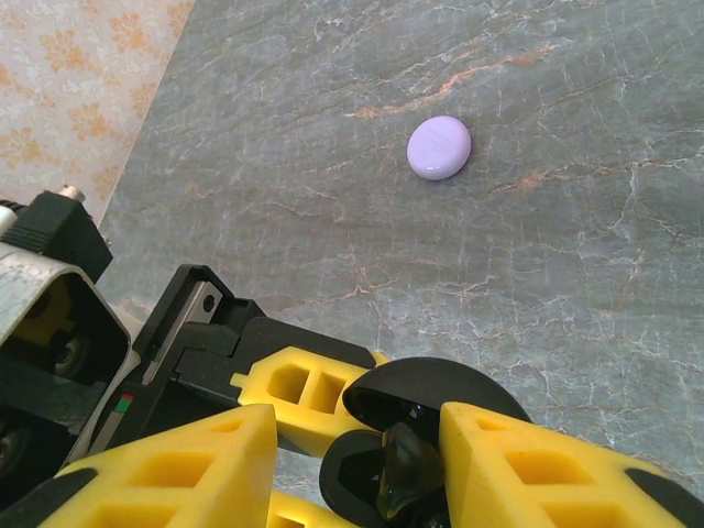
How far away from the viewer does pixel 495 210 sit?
0.306 metres

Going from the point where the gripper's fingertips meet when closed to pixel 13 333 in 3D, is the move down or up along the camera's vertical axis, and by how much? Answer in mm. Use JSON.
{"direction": "up", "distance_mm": 22}

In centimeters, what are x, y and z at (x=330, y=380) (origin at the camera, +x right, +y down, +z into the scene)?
(-0.7, 3.3, 12.0)

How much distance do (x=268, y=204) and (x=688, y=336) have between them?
13.71 inches

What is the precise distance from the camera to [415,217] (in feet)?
1.114

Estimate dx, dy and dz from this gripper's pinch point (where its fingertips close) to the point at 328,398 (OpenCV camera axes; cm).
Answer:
(-0.8, 0.3, 2.6)

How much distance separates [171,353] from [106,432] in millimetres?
25

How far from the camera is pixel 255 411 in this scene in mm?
83

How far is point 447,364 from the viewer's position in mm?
100

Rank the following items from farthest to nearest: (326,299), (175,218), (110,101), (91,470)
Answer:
(110,101) > (175,218) > (326,299) > (91,470)

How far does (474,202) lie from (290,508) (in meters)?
0.257

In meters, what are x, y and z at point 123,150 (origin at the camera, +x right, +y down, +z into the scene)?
(-0.369, -0.175, 0.678)

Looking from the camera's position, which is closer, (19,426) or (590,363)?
(19,426)

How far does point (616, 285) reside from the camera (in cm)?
25.6

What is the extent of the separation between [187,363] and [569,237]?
24.6cm

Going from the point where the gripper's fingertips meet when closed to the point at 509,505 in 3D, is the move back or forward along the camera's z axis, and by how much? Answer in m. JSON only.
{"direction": "back", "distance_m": 0.038}

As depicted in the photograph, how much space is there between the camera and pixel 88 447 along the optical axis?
104 mm

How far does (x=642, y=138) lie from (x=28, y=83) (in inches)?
27.44

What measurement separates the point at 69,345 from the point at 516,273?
261mm

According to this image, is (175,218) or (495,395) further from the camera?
(175,218)

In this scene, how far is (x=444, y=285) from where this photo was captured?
1.028 feet

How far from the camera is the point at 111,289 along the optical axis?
1.796ft

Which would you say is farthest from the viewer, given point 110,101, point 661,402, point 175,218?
point 110,101

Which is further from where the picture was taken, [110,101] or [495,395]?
[110,101]

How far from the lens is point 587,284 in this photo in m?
0.264

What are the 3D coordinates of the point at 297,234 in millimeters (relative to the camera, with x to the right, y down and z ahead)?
(-55, -24, 400)

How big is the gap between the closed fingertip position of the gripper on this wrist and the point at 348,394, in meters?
0.011
